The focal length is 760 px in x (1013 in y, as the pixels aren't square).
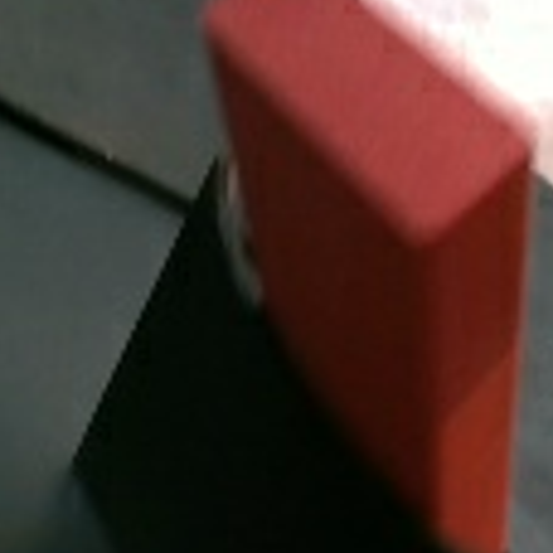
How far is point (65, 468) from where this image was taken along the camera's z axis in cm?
21.0

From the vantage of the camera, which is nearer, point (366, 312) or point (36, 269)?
point (366, 312)

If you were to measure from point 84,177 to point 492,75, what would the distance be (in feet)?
1.282

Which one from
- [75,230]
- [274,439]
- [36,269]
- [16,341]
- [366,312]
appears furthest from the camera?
[75,230]

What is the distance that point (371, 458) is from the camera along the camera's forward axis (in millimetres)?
155

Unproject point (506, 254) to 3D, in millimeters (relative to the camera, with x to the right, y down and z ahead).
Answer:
(37, -3, 120)

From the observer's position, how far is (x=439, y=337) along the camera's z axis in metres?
0.118

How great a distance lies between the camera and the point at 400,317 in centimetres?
12.0

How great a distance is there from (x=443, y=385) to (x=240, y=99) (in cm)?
5.3

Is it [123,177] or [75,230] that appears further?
[123,177]

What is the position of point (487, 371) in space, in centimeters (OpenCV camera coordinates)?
(3.8, 1.3, 13.3)

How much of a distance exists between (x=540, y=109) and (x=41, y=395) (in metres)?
0.503

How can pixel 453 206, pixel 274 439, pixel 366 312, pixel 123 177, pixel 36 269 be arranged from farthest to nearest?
pixel 123 177, pixel 36 269, pixel 274 439, pixel 366 312, pixel 453 206

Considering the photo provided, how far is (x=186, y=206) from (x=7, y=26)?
0.130 meters

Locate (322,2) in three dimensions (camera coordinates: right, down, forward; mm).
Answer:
(9, -37, 140)

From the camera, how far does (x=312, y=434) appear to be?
16.5 cm

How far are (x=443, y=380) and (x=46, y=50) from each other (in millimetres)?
332

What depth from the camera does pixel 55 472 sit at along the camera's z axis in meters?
0.206

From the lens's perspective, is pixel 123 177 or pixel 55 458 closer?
pixel 55 458

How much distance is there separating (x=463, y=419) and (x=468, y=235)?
0.035 meters

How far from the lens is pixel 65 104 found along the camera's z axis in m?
0.414

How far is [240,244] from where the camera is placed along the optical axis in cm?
19.3

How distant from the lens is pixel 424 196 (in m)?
0.110
